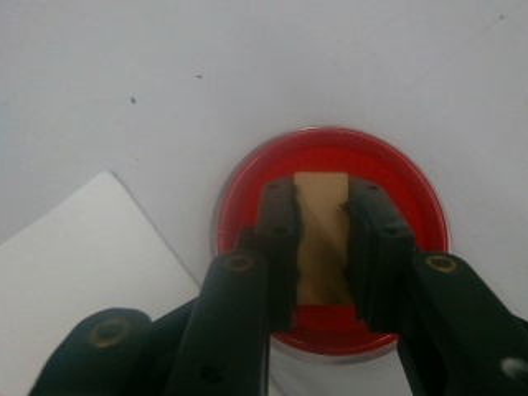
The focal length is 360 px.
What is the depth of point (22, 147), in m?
0.139
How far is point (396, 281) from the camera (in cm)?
7.6
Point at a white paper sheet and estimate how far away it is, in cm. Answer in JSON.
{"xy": [89, 261], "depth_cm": 12.5}
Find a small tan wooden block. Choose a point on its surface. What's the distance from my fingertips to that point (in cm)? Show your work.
Where the fingertips would meet: at (318, 218), depth ≈ 11.2 cm
Small tan wooden block: at (320, 187), depth ≈ 9.6 cm
Ahead = object depth - fingertip depth = 9.6 - 11.2 = -1.6 cm
Right of the fingertips ≈ -0.1 cm
Down from the fingertips ≈ -0.9 cm
Total distance = √(ahead² + right² + down²) = √((-1.6)² + (-0.1)² + (-0.9)²) = 1.8 cm
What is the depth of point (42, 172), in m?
0.136
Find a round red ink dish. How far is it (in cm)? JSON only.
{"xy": [327, 337], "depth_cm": 10.7}
